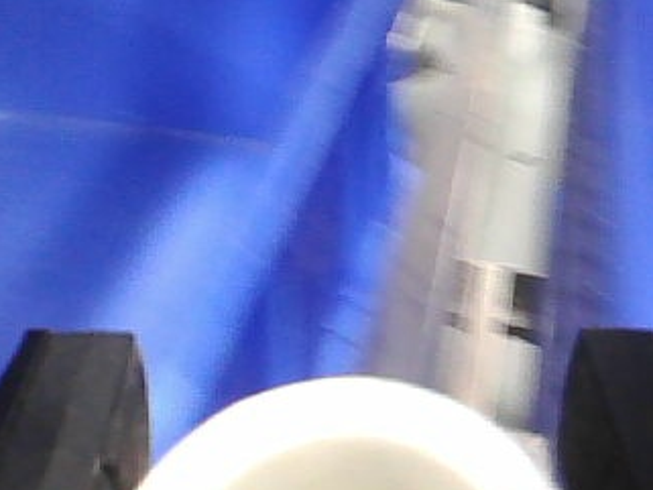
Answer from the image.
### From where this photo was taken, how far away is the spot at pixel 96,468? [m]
roughly 0.092 metres

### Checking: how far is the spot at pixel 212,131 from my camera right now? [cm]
roughly 64.6 centimetres

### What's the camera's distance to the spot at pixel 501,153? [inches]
roughly 24.7 inches

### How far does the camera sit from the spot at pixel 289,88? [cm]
roughly 61.9 centimetres

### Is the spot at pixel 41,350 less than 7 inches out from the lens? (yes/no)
yes

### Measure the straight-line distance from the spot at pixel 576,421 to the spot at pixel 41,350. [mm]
roughly 55 millimetres

